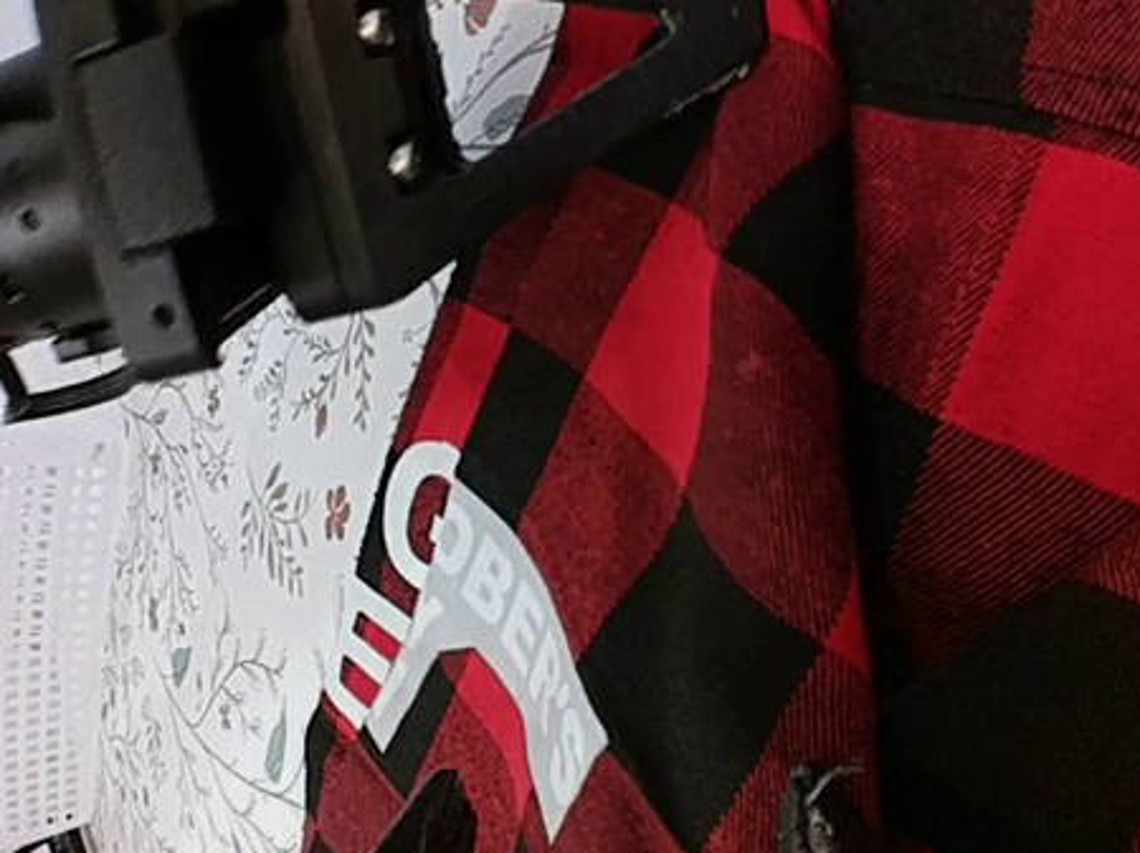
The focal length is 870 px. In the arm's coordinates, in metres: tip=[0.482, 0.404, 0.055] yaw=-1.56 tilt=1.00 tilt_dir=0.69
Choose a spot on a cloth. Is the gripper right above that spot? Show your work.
Cloth: at (931, 421)
Where the gripper would land: (719, 775)
Offset right in the picture: about 0.027 m
Offset up in the picture: about 0.046 m
Picture right, in the arm's axes = (cos(yaw), sin(yaw)) = (cos(-1.56), sin(-1.56)) = (0.011, -1.000)
Picture up, in the arm's axes = (-sin(yaw), cos(yaw)) = (1.000, 0.011)
Move = offset right * picture right + offset up * picture up = 0.027 * (0.011, -1.000) + 0.046 * (1.000, 0.011) = (0.046, -0.026) m
Target = tip + move = (0.482, 0.404) + (0.046, -0.026) = (0.528, 0.378) m
Length of the move = sqrt(0.046^2 + (-0.026)^2) = 0.053 m
Lined up (within 0.02 m)? 0.053 >= 0.02, so no
